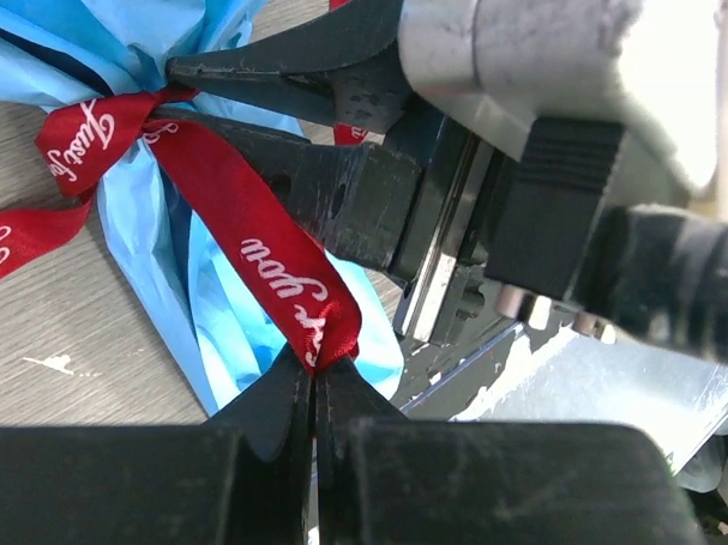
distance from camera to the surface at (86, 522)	29 millimeters
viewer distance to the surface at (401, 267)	100 millimeters
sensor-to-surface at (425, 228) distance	102 millimeters
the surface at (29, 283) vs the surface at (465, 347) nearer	the surface at (29, 283)
